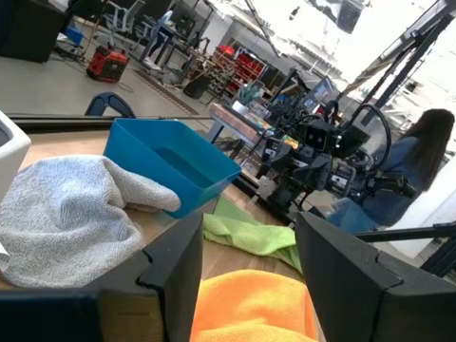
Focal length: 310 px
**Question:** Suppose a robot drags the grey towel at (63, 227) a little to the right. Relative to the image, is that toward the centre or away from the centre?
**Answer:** toward the centre

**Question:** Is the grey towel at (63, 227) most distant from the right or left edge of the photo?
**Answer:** right

